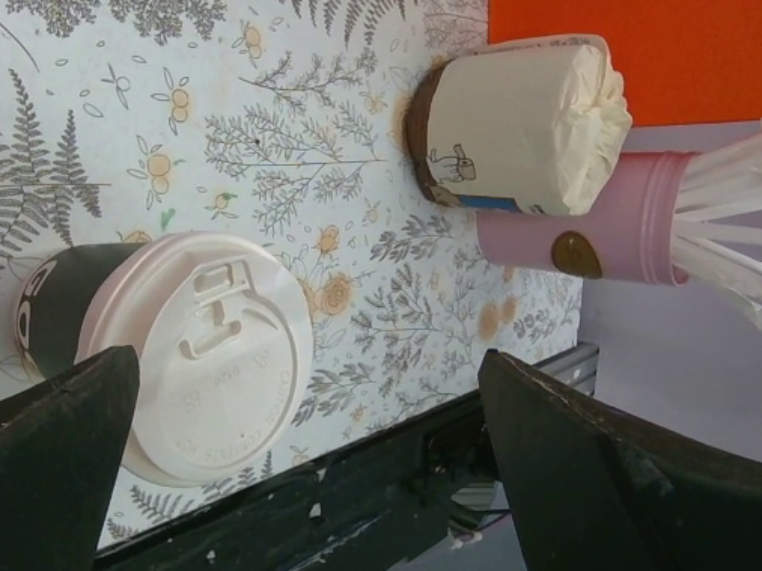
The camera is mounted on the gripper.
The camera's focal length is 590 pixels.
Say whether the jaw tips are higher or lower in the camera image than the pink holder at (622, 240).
lower
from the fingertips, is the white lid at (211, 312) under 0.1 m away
yes
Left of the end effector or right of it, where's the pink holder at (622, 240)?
right
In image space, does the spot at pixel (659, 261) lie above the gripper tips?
yes
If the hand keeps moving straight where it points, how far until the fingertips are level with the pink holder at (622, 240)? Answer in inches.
9.2 in
